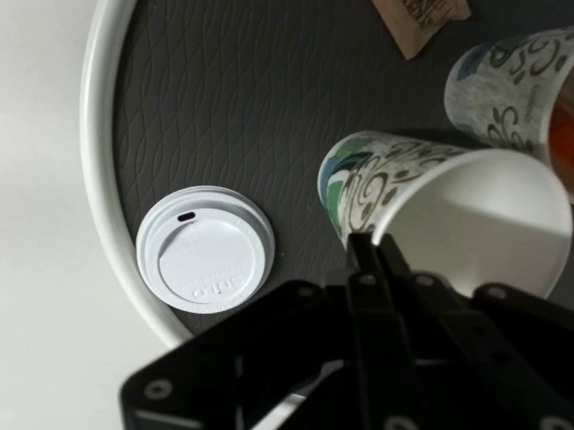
Input: If the white lid and the patterned paper cup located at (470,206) traded places, would the white lid end up to the right or left of the patterned paper cup?
A: left
B: right
Output: B
Input: From the camera's view, which side of the patterned paper cup faces away from the white lid, left or right, so a sideways reach there won't hit the white lid?
A: left
B: right
Output: B
Input: Plotting raw top-origin pixel (x, y) centers on a standard y-up chart, which point sits nearer the chart's bottom, the white lid or the brown sachet located at (415,18)?
A: the white lid
B: the brown sachet
Output: B
Input: If I flick the brown sachet located at (415,18) sideways toward whichever left-or-right border of the image is farthest, does it go left or right?
A: right
B: left
Output: B
Input: If the picture were mirrored top-to-bottom, would the white lid then sit nearer the top edge than the brown sachet located at (415,18)?
A: no
B: yes
Output: B
